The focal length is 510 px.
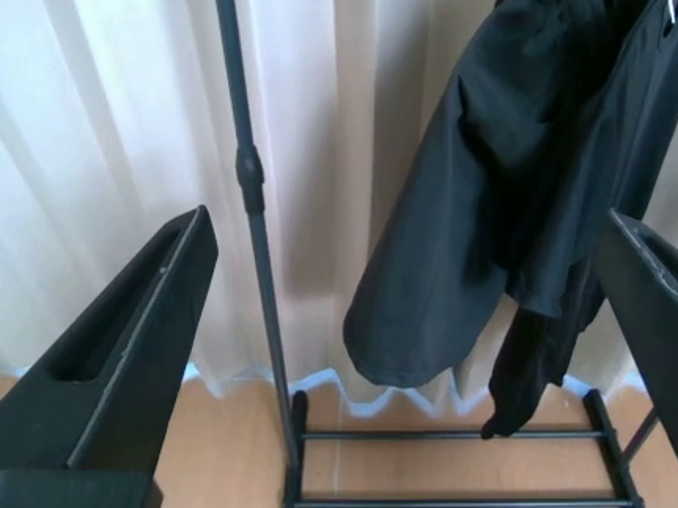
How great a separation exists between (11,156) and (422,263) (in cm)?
70.3

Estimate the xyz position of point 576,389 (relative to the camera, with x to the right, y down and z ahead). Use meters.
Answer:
(0.619, 0.353, 1.296)

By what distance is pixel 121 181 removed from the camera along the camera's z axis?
2.661ft

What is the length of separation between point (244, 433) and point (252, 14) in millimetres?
970

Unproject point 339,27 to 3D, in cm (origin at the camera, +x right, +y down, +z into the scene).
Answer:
(0.1, -28.3, 63.8)

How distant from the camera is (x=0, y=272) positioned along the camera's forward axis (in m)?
1.007

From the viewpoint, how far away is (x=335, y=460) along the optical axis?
3.947 feet

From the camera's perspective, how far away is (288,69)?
0.665 m

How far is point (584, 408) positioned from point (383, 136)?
93.6 centimetres

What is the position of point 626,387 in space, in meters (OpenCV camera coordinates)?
(0.761, 0.354, 1.305)

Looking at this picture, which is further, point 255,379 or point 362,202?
point 255,379

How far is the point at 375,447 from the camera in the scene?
1221mm

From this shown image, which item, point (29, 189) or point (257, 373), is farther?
point (257, 373)

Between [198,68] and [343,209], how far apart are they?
360mm

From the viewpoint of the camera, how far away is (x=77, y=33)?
0.637 m

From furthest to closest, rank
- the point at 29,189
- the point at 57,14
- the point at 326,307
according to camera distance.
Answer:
1. the point at 326,307
2. the point at 29,189
3. the point at 57,14

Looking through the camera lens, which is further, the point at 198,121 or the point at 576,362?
the point at 576,362

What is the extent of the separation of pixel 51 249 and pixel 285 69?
1.878 feet

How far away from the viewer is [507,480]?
1.146m

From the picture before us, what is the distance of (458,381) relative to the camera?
1.285m

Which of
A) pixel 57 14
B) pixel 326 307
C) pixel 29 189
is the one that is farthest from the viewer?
pixel 326 307

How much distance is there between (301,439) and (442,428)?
0.344 meters

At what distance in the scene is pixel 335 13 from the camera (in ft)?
2.030
